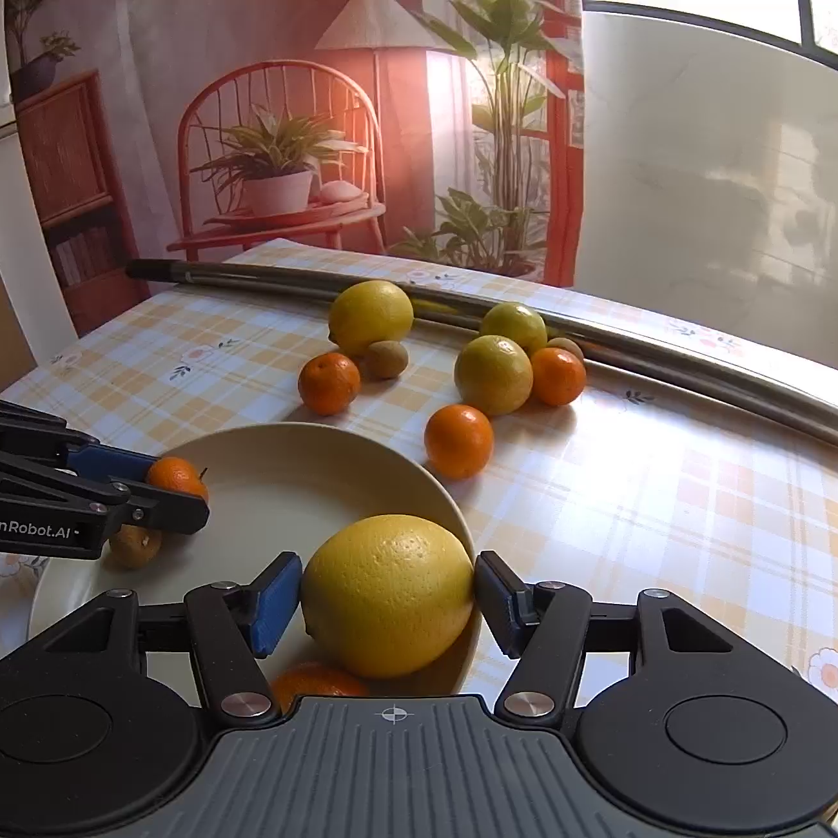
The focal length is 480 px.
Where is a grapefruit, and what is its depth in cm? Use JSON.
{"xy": [389, 594], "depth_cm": 12.7}
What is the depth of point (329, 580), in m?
0.13
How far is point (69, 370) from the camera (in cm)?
39.8
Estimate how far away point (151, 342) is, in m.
0.42
